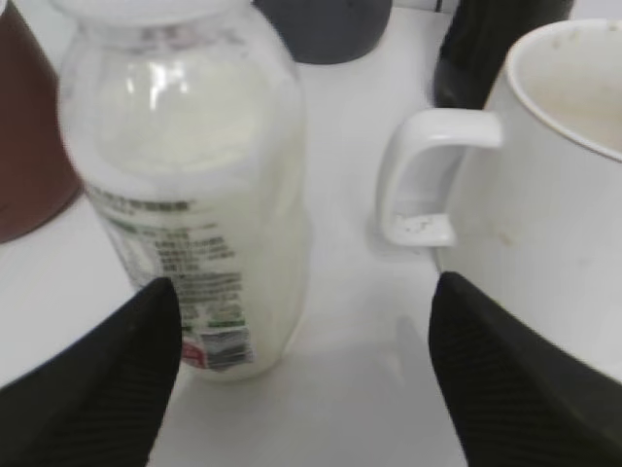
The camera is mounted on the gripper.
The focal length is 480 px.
Hey, can you tell me whether the white mug seen at 530,228 is to the left of the gripper? (yes/no)
Answer:
no
Image-space vertical direction needed to move the bottle seen at 487,26 onto the white mug seen at 530,228: up or down?
Answer:
down
From the camera's perspective, does the hand sit right or left of the bottle seen at 487,26?
Answer:
left
Relative to the white mug seen at 530,228, is the bottle seen at 487,26 farther from or closer to the camera?
Answer:
farther
